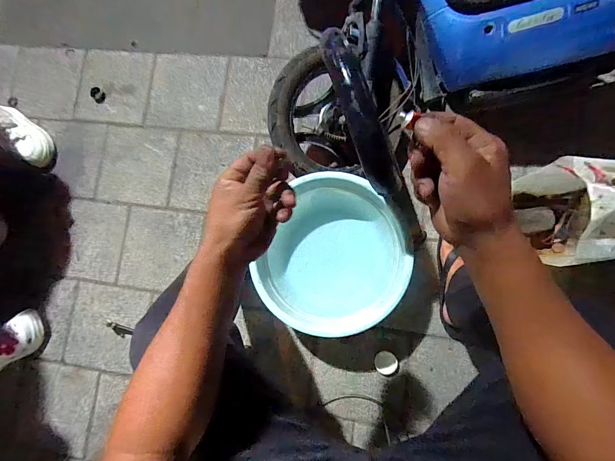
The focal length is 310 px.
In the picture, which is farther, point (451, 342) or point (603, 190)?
point (451, 342)

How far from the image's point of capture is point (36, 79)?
104.9 centimetres

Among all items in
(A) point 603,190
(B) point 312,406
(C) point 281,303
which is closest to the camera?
(A) point 603,190

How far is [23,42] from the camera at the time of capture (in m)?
1.088

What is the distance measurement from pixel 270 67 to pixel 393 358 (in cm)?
91.0

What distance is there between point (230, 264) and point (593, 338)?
1.136 feet

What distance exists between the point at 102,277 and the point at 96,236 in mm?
127

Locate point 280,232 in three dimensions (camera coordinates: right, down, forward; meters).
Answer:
(-0.067, 0.005, 0.783)

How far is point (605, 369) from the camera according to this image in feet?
0.835

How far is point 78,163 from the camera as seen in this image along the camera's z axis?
3.179 feet

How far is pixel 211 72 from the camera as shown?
95.0 cm

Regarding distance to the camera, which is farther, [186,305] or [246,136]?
[246,136]

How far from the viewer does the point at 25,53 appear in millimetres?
1086

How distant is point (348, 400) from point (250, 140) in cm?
78.7

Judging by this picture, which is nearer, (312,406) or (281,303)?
(281,303)

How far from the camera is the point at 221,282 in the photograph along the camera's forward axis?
1.141ft

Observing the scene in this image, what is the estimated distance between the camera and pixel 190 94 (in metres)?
0.956

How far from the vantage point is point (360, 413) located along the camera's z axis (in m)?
0.820

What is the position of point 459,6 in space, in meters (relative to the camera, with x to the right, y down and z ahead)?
(0.311, -0.459, 0.632)

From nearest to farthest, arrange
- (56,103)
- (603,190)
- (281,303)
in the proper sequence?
(603,190)
(281,303)
(56,103)

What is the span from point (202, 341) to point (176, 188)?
0.714 meters

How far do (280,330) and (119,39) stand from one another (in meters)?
1.167

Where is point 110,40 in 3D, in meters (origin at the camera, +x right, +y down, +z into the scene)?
(-0.707, -0.682, 1.109)
